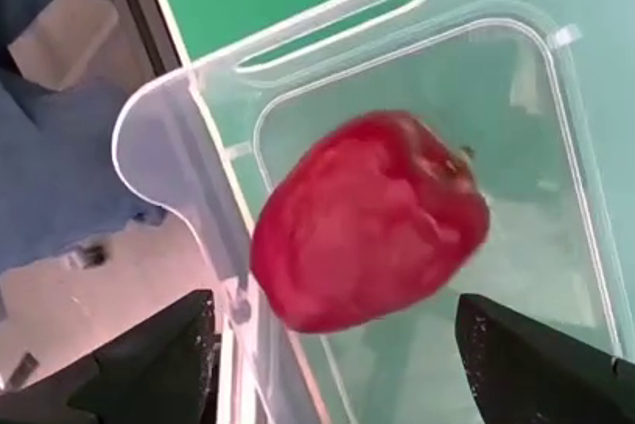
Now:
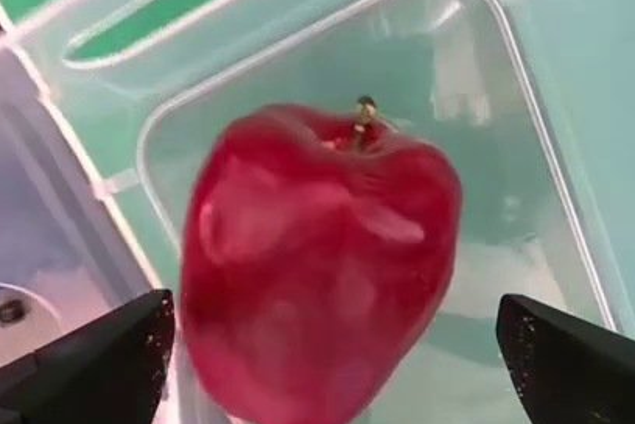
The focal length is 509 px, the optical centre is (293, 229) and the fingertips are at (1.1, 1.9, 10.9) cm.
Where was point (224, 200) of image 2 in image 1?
[317, 183]
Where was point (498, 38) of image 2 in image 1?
[545, 73]
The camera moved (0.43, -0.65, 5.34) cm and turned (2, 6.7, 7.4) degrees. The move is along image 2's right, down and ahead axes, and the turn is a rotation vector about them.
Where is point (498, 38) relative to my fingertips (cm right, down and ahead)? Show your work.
In image 1: (545, 73)
Lens distortion: small
Without the rotation = (545, 73) rotated by (-2, -6.7, -7.4) degrees = (453, 73)
Parallax in x = 453 - 498 = -45 px
Pixels from centre = 453 - 293 = 160 px
Depth = (focal length × move right - pixels from centre × move ahead) / parallax = (509 × 0.43 - 160 × 5.34) / (-45) = (218.87 - 854.4) / (-45) = -635.53 / (-45) = 14.1 cm
Right of the camera = (x - centre x) × depth / focal length = (498 - 293) × 14.1 / 509 = 5.7 cm
Down from the camera = (y - centre y) × depth / focal length = (38 - 229) × 14.1 / 509 = -5.3 cm
From the fingertips = (right, down, depth) - fingertips = (5.7, -5.3, 14.1) - (1.1, 1.9, 10.9) = (4.6, -7.2, 3.2) cm
Between the fingers? no
